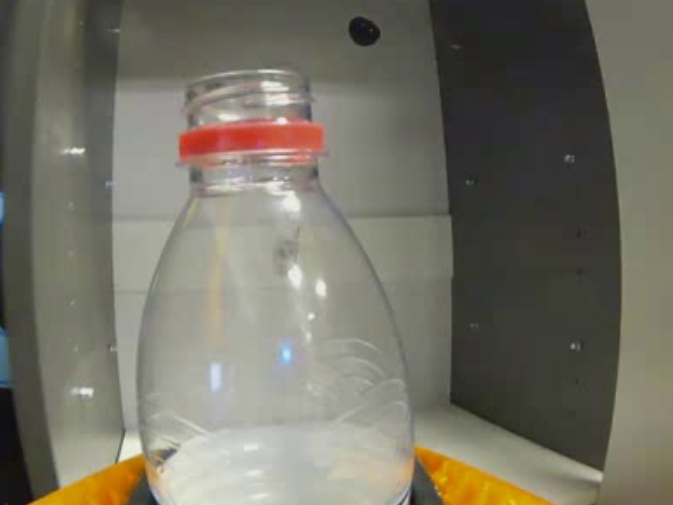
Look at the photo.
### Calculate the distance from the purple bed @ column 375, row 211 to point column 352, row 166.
This image doesn't seem to have a purple bed in it.

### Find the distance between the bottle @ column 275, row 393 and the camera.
Roughly 10.0 cm.

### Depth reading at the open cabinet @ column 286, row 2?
Roughly 50.6 cm.

